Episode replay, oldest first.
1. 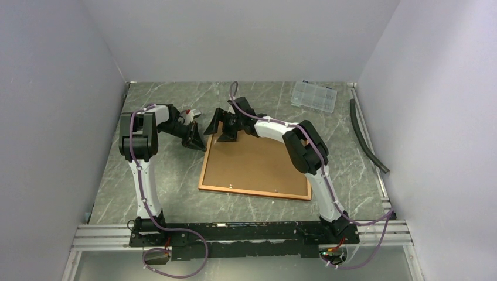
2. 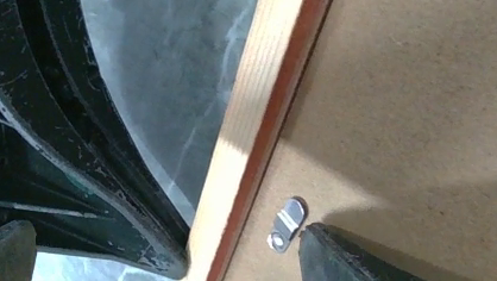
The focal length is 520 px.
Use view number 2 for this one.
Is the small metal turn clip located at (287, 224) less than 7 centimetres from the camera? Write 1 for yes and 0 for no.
0
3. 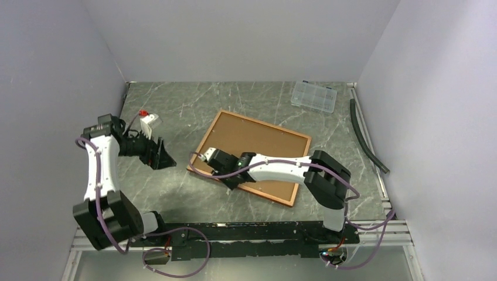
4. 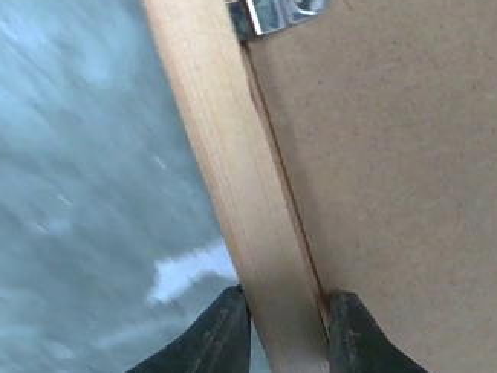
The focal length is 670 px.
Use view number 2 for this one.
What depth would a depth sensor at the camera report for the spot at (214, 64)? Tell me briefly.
18.5 centimetres.
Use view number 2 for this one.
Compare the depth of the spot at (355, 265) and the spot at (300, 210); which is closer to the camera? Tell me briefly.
The spot at (355, 265) is nearer.
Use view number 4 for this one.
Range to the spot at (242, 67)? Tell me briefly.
Looks like 13.4 centimetres.
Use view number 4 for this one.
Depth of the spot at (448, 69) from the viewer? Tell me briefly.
I'd estimate 14.7 centimetres.
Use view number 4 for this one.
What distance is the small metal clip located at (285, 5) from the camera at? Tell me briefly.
Depth: 14.6 centimetres.
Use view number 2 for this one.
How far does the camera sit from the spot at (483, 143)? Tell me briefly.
Around 11.3 centimetres.
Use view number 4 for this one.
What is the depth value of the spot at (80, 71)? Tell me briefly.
Roughly 16.2 centimetres.
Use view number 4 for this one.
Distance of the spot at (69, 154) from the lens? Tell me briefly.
Depth: 16.9 centimetres.
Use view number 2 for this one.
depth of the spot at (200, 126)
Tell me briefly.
Close to 20.1 centimetres.
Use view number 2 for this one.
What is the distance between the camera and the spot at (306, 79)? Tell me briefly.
Close to 14.3 centimetres.
